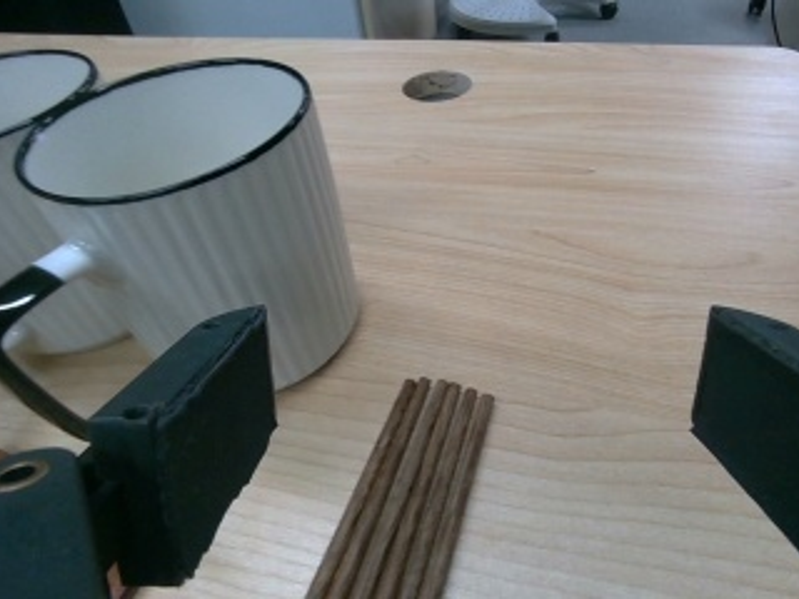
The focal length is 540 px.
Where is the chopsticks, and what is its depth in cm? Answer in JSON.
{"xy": [413, 497], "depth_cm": 17.0}
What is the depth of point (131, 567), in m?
0.07
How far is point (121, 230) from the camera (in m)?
0.14
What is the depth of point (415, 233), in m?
0.27
